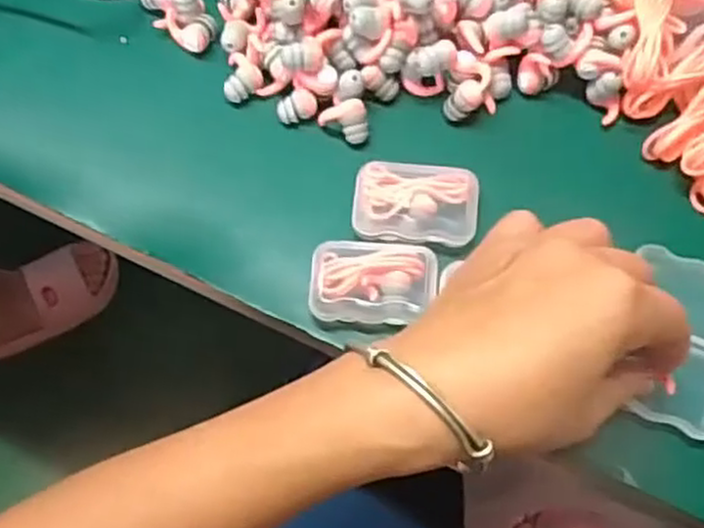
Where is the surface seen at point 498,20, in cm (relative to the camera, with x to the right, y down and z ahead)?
(6.5, -10.8, 36.1)

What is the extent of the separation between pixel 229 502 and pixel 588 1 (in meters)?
0.274

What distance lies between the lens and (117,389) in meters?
1.219

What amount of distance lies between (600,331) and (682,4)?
0.202m

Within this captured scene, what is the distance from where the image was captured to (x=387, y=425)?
234 millimetres

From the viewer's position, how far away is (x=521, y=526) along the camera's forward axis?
93.2cm

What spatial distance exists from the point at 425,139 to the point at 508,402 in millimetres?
174

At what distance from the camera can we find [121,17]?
1.275 ft

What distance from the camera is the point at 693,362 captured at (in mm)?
319

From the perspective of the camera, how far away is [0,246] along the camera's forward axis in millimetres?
889

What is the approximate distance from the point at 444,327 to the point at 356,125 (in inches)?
5.43

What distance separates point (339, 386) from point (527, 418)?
2.44 inches

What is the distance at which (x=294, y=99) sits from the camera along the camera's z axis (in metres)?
0.363

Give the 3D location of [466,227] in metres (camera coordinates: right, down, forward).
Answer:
(0.050, -0.014, 0.339)

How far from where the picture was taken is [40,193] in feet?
1.166

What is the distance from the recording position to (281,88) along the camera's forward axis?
0.373 metres

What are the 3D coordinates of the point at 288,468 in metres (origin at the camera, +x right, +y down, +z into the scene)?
(-0.021, 0.067, 0.231)
